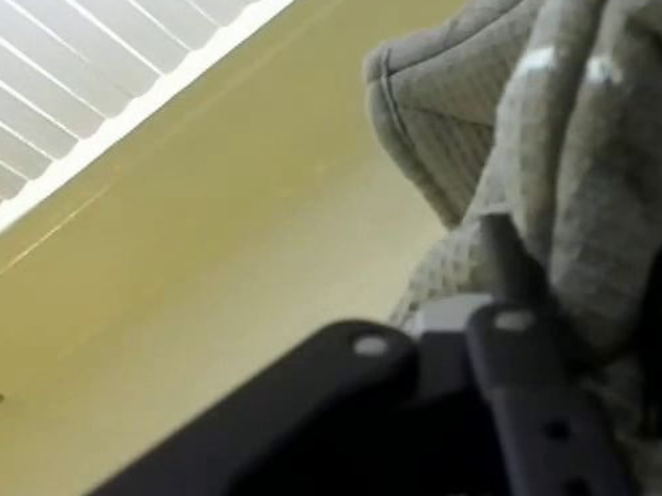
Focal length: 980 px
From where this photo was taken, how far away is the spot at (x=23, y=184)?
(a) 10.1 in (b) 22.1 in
(b)
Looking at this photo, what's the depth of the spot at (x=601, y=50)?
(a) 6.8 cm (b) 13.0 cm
(b)
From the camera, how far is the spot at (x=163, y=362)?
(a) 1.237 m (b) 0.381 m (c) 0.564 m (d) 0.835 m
(c)
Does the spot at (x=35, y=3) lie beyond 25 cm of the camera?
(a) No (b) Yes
(b)
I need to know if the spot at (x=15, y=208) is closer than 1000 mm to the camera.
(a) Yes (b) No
(a)
